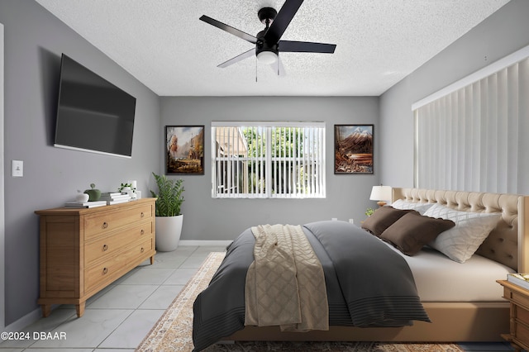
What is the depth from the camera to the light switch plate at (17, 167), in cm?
218.0
